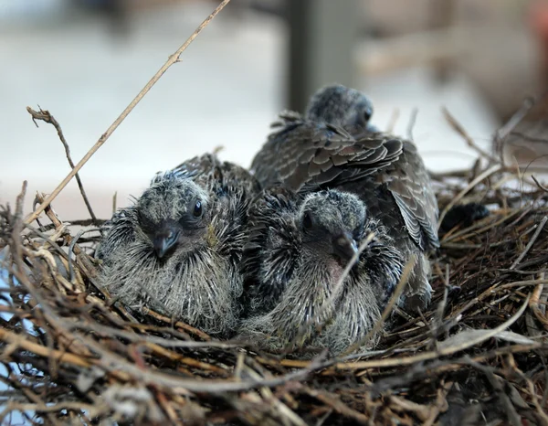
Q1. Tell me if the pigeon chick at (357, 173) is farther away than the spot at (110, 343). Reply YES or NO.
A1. YES

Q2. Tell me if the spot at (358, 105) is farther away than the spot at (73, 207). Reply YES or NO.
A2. YES

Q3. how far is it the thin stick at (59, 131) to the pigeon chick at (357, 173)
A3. 14.8 centimeters

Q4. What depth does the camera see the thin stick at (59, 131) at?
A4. 44.7 centimeters

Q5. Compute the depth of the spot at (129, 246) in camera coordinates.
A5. 45.5 centimeters

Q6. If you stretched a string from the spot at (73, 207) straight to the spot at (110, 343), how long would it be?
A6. 13.5 centimeters

